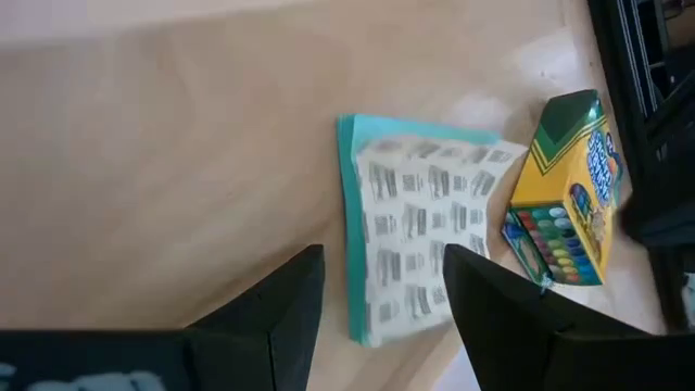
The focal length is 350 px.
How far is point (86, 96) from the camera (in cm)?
8.0
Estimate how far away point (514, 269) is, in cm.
19.4
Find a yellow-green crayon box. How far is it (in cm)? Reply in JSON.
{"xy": [558, 223], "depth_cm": 18.4}
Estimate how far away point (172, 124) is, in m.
0.09
